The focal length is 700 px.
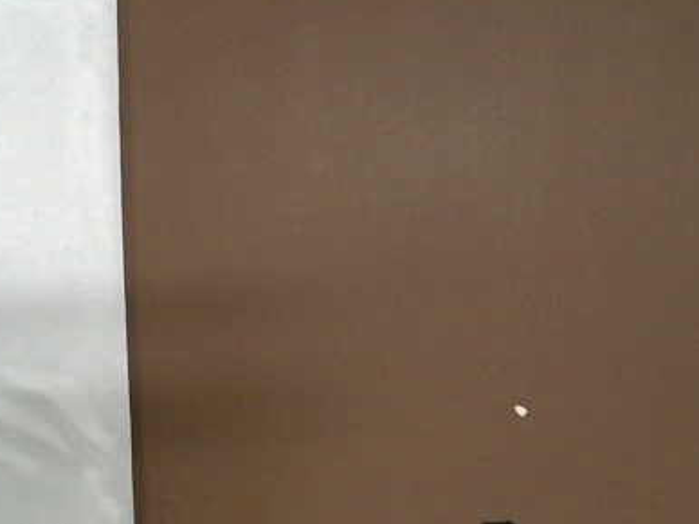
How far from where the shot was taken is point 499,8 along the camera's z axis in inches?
20.64

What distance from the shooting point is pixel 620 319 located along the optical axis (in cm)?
55.1

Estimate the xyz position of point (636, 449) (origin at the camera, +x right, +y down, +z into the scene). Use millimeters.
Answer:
(229, 150, 560)

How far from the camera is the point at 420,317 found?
1.762 ft

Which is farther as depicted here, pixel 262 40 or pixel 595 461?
pixel 595 461

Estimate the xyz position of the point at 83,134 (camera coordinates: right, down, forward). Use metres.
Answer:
(-0.194, -0.093, 0.504)

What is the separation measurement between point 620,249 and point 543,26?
17.9 centimetres

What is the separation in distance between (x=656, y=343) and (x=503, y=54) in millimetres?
254

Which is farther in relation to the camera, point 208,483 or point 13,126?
point 208,483

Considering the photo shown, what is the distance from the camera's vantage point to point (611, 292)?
548mm

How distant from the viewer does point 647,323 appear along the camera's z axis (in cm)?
55.2

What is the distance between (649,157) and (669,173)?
2.0cm

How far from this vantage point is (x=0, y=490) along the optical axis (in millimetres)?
517

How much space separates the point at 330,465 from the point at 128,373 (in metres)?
0.171

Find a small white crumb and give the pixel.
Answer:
(517, 409)

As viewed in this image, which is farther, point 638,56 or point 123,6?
point 638,56

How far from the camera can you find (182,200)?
0.515 metres

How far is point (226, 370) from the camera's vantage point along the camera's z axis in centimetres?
52.8
